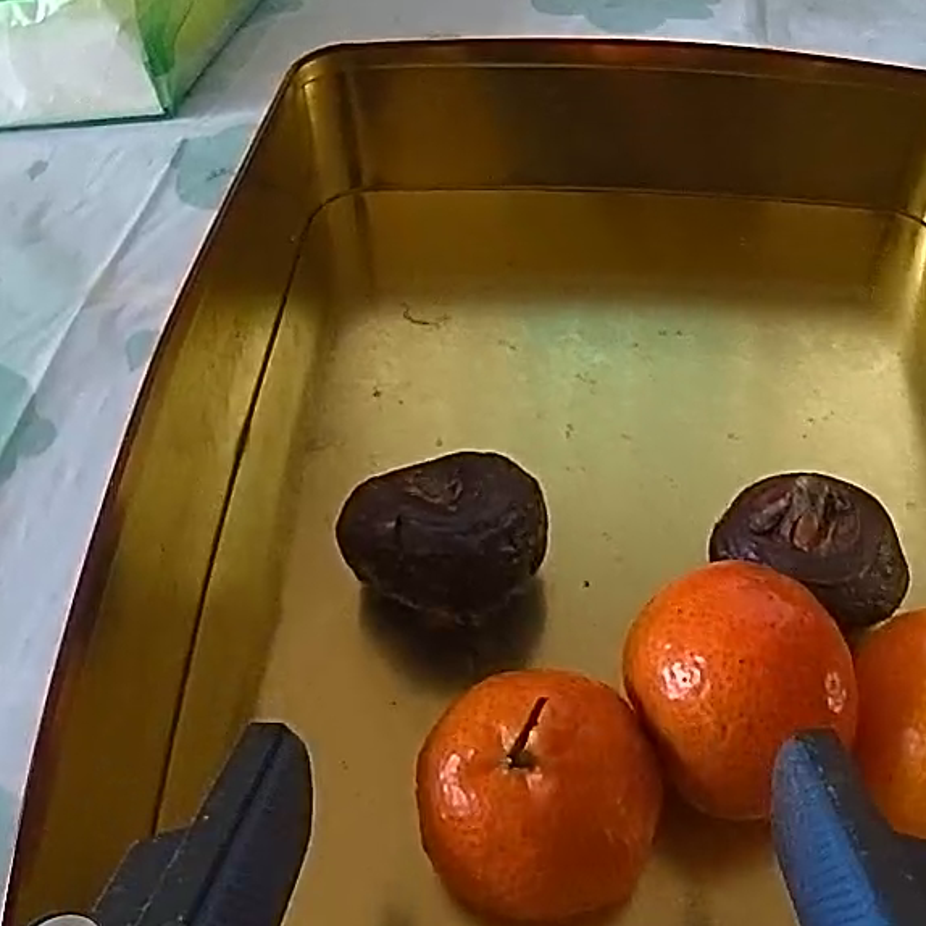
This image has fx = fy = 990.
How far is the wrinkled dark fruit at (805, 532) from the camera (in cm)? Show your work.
Actual span ≈ 3.6 cm
Edges: (737, 496), (907, 587)
Span in the image = √((907 − 737)² + (587 − 496)²) = 193 px
Distance from the camera = focal length × actual span / span in the image = 990 × 3.6 / 193 = 18.5 cm
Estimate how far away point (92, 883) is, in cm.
13.4
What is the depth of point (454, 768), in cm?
14.1
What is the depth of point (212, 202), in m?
0.269
